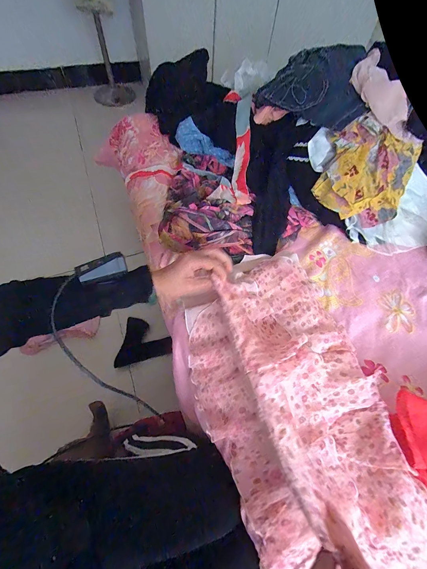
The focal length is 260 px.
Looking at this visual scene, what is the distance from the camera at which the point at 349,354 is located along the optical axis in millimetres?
458

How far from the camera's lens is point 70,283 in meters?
0.366

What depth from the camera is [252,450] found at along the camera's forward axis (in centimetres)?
41.1

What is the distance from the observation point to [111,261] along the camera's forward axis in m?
0.383

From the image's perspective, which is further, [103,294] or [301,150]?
[301,150]

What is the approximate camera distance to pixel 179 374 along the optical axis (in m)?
0.564

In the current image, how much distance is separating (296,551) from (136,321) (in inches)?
29.35

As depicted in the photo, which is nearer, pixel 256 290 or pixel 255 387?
pixel 255 387

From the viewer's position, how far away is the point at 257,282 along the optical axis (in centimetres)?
52.1

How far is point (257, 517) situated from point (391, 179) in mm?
745

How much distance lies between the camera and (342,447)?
403 mm

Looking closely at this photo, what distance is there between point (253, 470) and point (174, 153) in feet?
2.641

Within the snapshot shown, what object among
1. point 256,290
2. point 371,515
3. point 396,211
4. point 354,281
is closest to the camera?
point 371,515

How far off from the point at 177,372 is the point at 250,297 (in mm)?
232

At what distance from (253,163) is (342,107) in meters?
0.260

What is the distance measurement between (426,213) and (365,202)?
187 millimetres

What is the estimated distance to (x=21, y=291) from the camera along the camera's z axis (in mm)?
351

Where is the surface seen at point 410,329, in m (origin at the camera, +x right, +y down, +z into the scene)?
(0.398, 0.091, 0.526)

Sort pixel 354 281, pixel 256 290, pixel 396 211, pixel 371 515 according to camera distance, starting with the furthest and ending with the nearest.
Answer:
pixel 396 211 → pixel 354 281 → pixel 256 290 → pixel 371 515

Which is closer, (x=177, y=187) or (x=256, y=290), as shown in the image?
(x=256, y=290)

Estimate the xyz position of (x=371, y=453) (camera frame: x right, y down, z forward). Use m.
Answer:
(0.231, 0.246, 0.388)

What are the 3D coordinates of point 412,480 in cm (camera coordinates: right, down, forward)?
(26.3, 25.8, 35.2)

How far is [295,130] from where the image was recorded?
0.645 meters
